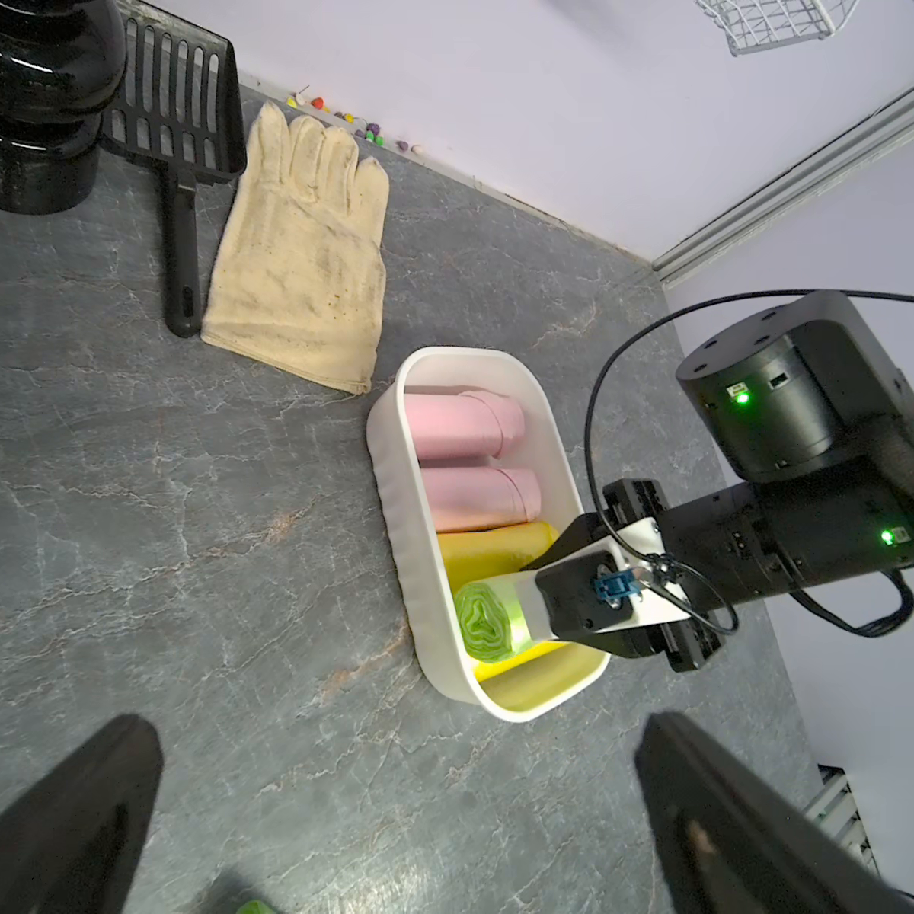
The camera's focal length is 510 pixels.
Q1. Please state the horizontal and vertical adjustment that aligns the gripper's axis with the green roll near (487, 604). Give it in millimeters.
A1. To line the gripper up with the green roll near (487, 604) in its own frame, it should move 61 millimeters right and 133 millimeters down.

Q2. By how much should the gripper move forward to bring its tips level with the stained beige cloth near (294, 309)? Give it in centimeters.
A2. About 33.6 centimeters, forward only.

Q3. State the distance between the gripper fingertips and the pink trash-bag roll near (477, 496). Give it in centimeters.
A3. Around 30.0 centimeters to the pink trash-bag roll near (477, 496).

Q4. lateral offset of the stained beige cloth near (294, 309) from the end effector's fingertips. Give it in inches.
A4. Just about 2.8 inches left.

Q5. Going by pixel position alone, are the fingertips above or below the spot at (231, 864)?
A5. In the shot, the fingertips are above the spot at (231, 864).

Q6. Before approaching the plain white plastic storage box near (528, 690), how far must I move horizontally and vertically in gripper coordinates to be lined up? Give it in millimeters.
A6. The in-plane displacement from the gripper axis to the plain white plastic storage box near (528, 690) amounts to 97 millimeters right and 209 millimeters down.

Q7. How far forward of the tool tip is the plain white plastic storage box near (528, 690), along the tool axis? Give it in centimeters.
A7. Something like 18.4 centimeters.

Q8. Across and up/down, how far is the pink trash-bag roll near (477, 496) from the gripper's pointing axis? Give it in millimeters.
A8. The in-plane displacement from the gripper axis to the pink trash-bag roll near (477, 496) amounts to 67 millimeters right and 115 millimeters down.

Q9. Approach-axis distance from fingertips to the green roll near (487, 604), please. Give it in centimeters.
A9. That'd be 17.9 centimeters.

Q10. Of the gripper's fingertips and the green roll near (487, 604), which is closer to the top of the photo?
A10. The green roll near (487, 604) is closer to the top edge than the gripper's fingertips.

